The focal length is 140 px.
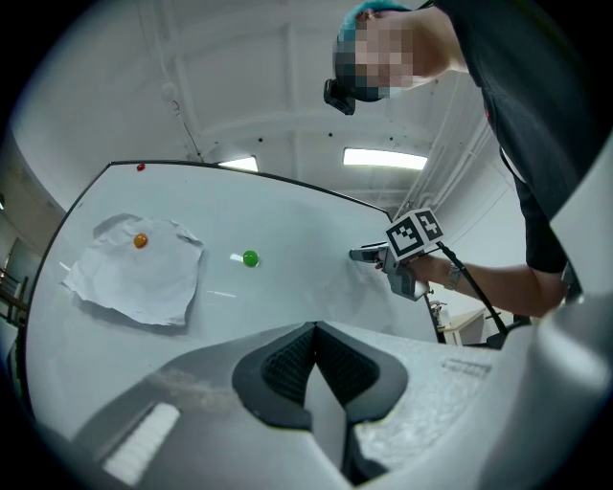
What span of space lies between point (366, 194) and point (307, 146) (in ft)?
4.680

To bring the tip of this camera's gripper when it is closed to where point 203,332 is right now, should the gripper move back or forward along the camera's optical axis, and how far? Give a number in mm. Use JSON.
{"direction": "forward", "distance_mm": 62}

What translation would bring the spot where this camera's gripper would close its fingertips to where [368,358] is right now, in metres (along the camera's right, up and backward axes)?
(0.019, 0.001, 0.053)

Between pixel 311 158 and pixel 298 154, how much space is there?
22.4 centimetres

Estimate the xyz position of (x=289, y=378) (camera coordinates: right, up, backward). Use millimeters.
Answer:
(-13, -78, -70)

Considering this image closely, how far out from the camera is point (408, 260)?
0.235 meters

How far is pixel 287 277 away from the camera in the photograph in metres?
0.282

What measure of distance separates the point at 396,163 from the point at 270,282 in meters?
2.024

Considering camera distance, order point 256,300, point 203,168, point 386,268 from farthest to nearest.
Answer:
1. point 203,168
2. point 386,268
3. point 256,300

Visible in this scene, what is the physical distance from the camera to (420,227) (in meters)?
0.195

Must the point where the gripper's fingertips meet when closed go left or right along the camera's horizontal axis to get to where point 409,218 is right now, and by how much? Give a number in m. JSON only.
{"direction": "right", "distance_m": 0.151}

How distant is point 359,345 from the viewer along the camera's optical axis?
2.71 inches

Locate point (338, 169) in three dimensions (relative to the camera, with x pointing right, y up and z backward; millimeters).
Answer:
(466, 1385, -2280)

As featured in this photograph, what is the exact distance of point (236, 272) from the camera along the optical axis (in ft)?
0.803

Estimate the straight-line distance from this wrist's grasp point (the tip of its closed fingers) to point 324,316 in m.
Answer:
0.173

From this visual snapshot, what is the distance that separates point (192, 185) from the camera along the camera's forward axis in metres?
0.301

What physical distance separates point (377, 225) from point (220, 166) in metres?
0.605

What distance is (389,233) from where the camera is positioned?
0.238 metres

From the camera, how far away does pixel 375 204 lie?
9.376 feet

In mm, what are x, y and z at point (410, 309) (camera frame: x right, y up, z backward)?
(301, -182, -372)

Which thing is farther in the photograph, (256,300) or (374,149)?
(374,149)

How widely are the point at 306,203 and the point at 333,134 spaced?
2096 mm

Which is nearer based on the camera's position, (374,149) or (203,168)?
(203,168)

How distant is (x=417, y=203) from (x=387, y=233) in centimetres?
318.8

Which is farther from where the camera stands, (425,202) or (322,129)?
(425,202)

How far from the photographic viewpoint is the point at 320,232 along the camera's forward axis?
0.389 metres

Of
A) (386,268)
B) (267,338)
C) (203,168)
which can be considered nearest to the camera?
(267,338)
